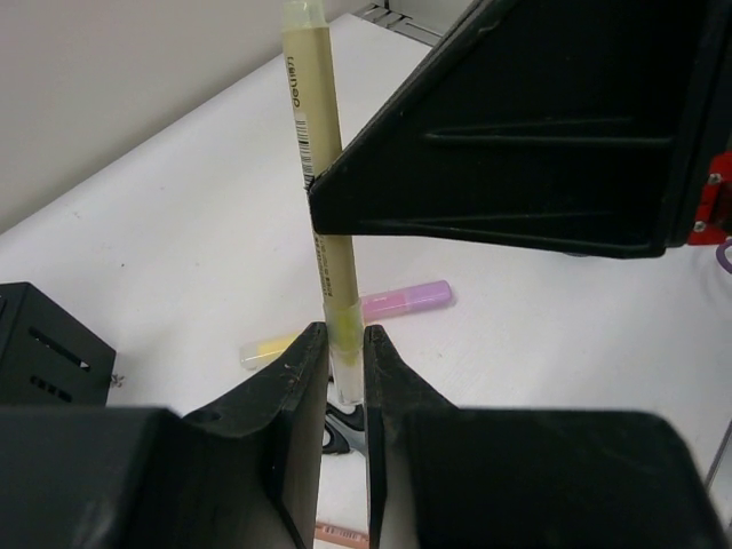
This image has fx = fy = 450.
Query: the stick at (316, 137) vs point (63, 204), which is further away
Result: point (63, 204)
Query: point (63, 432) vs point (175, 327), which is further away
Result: point (175, 327)
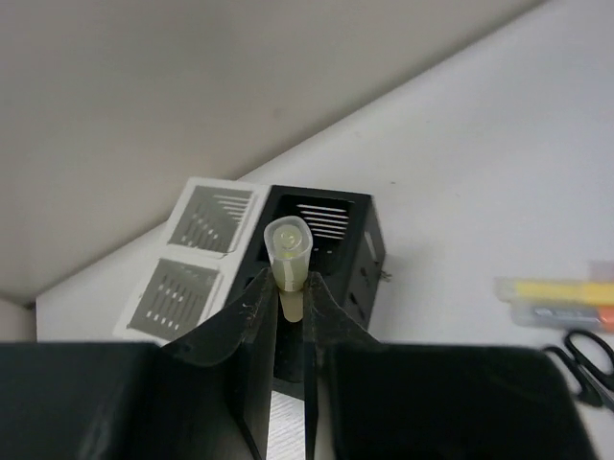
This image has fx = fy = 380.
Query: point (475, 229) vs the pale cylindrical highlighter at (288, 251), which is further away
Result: point (475, 229)
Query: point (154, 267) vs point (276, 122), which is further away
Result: point (276, 122)
